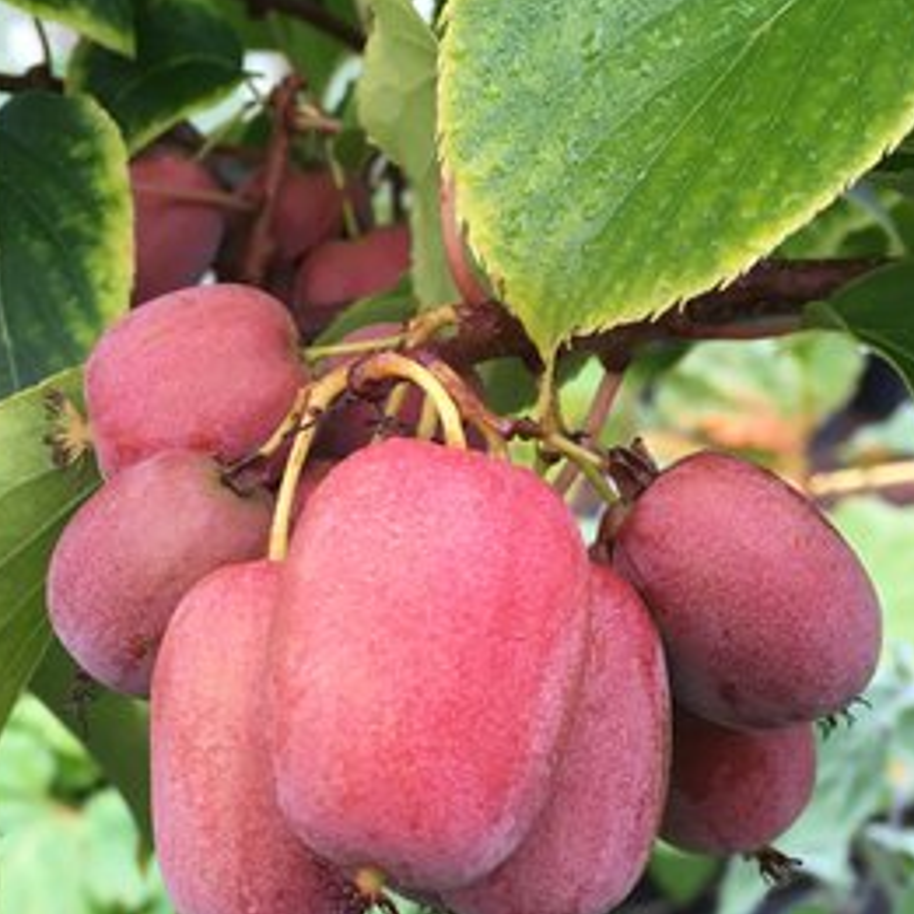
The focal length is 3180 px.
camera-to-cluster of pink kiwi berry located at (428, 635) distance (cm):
25.9
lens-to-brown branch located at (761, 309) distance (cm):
32.1
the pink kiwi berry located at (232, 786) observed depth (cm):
27.1
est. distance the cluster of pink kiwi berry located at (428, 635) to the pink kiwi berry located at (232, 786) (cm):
2.4
